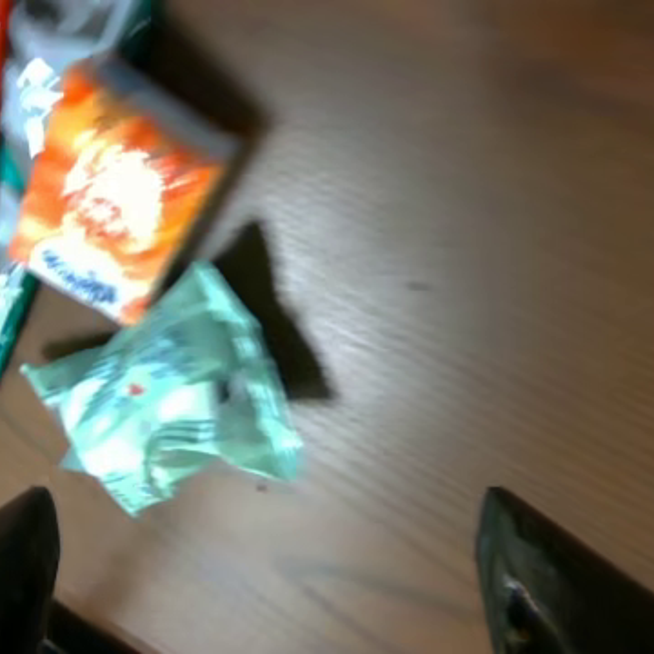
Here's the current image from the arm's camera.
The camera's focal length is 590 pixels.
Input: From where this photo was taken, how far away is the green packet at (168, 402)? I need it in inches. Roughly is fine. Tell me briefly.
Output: Measured from the camera, the green packet at (168, 402) is 8 inches away.
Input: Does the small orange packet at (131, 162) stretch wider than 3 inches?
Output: no
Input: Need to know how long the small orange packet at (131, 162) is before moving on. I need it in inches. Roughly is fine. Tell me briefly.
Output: Lengthwise, the small orange packet at (131, 162) comes in at around 3 inches.
